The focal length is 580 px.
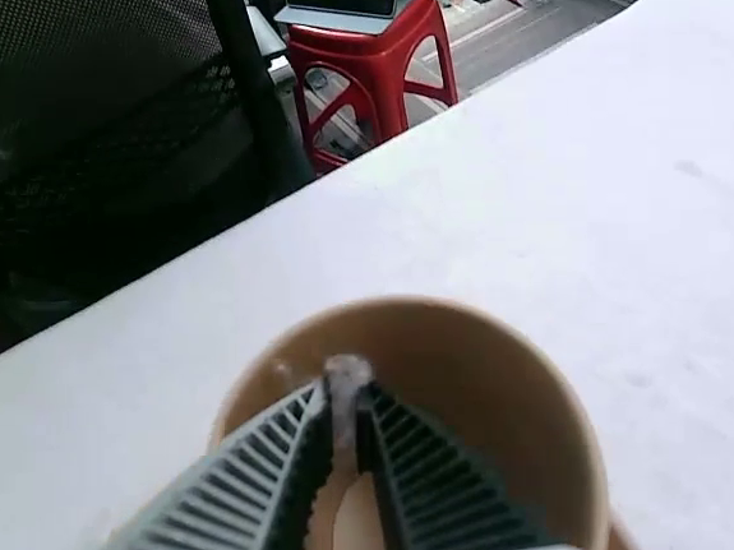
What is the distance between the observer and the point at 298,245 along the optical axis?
15.28 inches

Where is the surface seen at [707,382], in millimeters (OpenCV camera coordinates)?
(169, 53, 287)

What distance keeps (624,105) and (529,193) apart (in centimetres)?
10.6

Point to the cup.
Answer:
(503, 373)

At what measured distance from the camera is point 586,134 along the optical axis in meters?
0.40

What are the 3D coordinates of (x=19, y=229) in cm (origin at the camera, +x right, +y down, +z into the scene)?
(-38.8, -5.1, 64.6)

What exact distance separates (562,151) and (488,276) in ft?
0.38

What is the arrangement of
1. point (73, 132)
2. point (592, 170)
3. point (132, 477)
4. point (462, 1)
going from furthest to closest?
point (462, 1), point (73, 132), point (592, 170), point (132, 477)

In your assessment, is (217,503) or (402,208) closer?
(217,503)

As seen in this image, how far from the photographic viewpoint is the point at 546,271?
1.125ft

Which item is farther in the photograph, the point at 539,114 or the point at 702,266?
the point at 539,114

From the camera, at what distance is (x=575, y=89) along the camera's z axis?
431 mm

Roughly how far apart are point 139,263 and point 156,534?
70.0 cm

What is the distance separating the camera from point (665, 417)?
28.1cm

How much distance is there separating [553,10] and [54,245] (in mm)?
1616

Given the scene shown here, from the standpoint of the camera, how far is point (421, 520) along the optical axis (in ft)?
0.29

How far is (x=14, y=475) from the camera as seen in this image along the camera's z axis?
324mm

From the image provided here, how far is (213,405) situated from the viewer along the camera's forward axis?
32.9 centimetres
